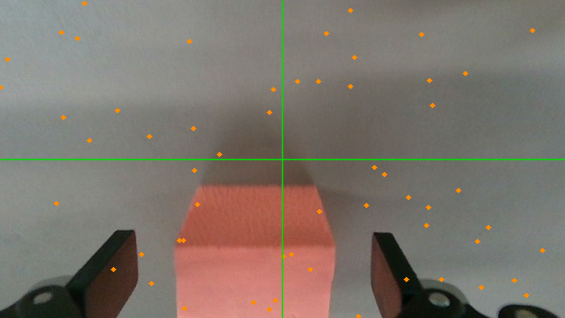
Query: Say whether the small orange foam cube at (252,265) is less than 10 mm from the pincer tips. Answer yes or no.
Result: no
